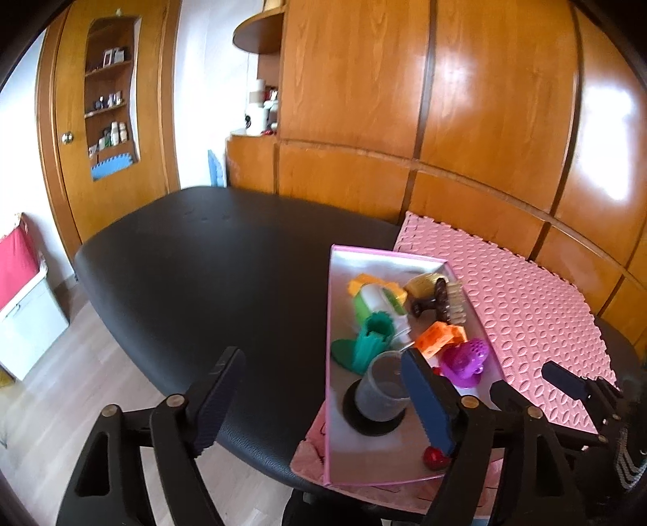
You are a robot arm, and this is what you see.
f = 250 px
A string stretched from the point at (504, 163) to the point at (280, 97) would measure 59.8cm.
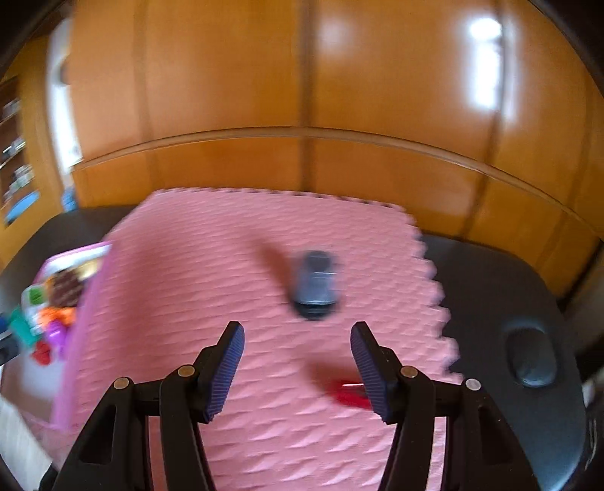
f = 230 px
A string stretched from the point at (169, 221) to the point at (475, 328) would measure 52.8cm.
